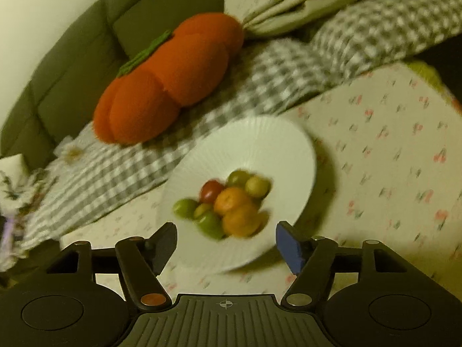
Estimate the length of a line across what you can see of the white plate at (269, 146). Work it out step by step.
True span: about 20.3 cm
Opposite edges: (173, 257), (301, 129)
Span in pixels = sqrt((301 - 173)^2 + (257 - 129)^2) = 181 px
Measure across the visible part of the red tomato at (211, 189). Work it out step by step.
True span: about 3.4 cm
Opposite edges: (201, 203), (218, 181)
Span in pixels = sqrt((218 - 201)^2 + (203 - 181)^2) = 28 px
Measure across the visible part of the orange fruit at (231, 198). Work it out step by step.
True span: about 4.0 cm
Opposite edges: (213, 207), (245, 192)
Span in pixels = sqrt((245 - 213)^2 + (207 - 192)^2) = 35 px
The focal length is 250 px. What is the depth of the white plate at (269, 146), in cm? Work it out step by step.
Distance = focal length * true span / span in pixels = 250 * 20.3 / 181 = 28.0 cm
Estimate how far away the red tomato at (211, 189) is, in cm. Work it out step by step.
Distance = focal length * true span / span in pixels = 250 * 3.4 / 28 = 30.4 cm
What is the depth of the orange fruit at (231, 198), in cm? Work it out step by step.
Distance = focal length * true span / span in pixels = 250 * 4.0 / 35 = 28.6 cm
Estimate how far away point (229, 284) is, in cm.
24.5
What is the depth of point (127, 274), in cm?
6.8
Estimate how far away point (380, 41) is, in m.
0.291
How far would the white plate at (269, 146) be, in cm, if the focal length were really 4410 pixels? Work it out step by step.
Distance = focal length * true span / span in pixels = 4410 * 20.3 / 181 = 494.6 cm
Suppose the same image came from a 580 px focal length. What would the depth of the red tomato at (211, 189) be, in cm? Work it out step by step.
Distance = focal length * true span / span in pixels = 580 * 3.4 / 28 = 70.4 cm
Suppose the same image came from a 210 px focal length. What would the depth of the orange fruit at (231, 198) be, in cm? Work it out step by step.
Distance = focal length * true span / span in pixels = 210 * 4.0 / 35 = 24.0 cm
